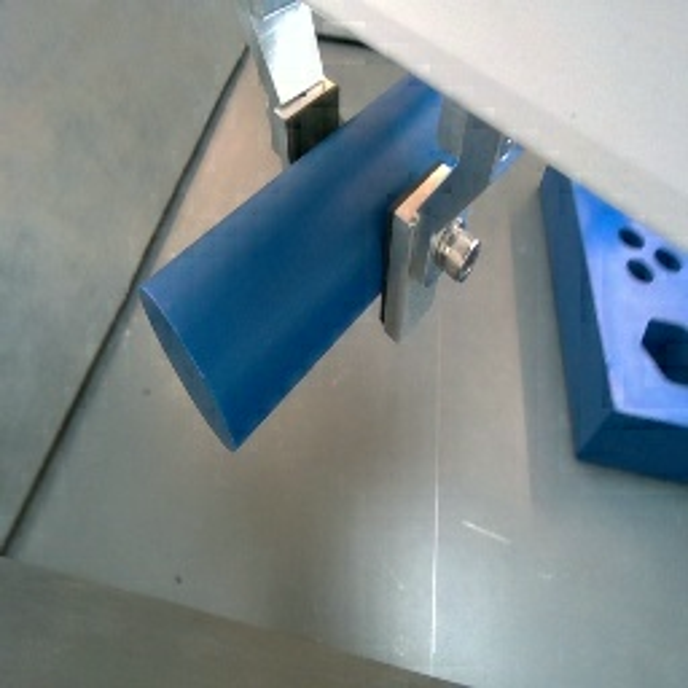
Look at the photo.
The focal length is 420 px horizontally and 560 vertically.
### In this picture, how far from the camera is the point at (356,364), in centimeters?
31.5

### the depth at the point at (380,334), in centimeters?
32.9

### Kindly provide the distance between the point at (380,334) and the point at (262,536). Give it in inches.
5.7

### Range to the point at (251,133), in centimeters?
44.9

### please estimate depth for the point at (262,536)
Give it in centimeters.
25.5

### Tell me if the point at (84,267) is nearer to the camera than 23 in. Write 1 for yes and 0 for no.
1

